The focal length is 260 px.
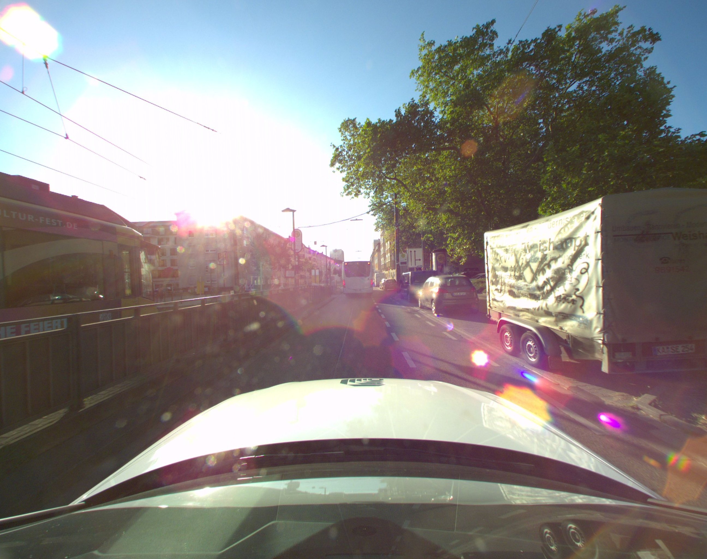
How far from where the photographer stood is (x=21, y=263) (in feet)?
14.1

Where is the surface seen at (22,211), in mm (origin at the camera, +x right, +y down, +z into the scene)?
(-5528, -1074, 4356)

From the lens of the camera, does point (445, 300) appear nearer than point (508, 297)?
No

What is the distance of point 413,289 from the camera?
16.1m

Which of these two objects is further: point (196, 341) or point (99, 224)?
point (99, 224)

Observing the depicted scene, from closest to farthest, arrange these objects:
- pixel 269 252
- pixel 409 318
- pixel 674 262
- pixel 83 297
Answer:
pixel 674 262
pixel 83 297
pixel 409 318
pixel 269 252

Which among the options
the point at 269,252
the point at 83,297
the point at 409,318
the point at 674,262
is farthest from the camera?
the point at 269,252

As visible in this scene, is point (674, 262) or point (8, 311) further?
point (8, 311)

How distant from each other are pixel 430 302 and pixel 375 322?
316 cm

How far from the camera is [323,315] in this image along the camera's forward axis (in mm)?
11612

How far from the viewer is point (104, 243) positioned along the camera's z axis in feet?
19.0

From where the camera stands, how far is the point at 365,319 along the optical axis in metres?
10.2

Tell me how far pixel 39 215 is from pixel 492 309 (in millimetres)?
8937

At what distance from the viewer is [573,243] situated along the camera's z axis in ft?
11.9

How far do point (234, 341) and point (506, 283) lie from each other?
5721 millimetres

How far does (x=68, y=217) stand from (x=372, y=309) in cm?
1113

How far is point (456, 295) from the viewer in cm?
1023

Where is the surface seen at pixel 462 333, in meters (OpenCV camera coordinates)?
(2.82, 1.49, 7.19)

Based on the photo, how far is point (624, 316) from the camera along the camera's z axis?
332 cm

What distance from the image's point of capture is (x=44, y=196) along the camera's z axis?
4866 mm

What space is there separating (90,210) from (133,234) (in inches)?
41.8

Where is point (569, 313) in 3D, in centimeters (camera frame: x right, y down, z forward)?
(303, 50, 380)

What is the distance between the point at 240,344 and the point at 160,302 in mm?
2370
